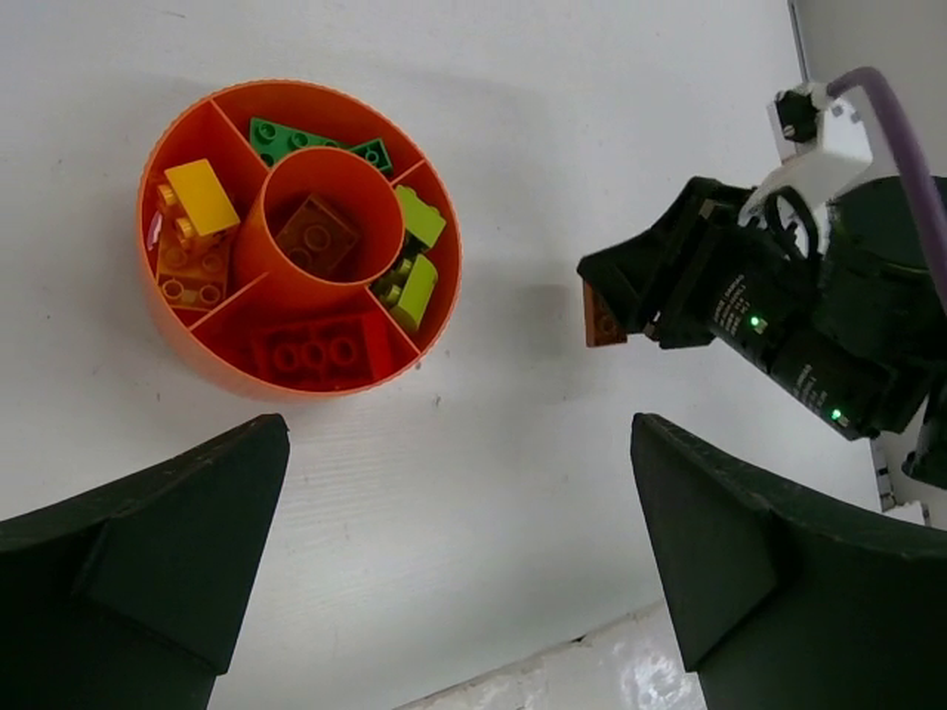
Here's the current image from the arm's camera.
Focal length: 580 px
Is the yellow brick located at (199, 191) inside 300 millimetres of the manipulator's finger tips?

Yes

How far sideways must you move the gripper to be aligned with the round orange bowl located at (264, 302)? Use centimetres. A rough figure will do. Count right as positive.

-9

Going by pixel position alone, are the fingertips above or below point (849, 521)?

Above

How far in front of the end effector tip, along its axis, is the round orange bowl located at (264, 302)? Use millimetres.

111

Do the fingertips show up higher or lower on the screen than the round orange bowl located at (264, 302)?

Lower

